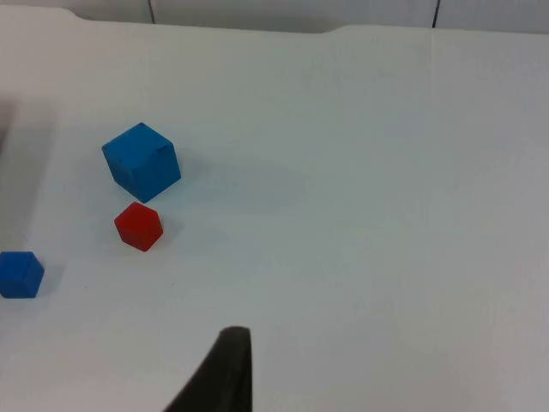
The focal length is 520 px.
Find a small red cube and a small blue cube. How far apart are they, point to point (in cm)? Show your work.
Small red cube: pixel (138, 225), depth ≈ 46.7 cm
Small blue cube: pixel (19, 275), depth ≈ 43.8 cm
Gap across the image ≈ 9.9 cm
Depth gap = 46.7 - 43.8 = 2.9 cm
Straight-line distance = √(gap across the image² + depth gap²) = √(9.9² + 2.9²) = 10.3 cm
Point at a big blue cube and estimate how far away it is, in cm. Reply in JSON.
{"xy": [141, 162], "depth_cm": 48.9}
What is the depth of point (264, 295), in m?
0.449
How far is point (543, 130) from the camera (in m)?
0.575
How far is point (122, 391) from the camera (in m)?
0.399
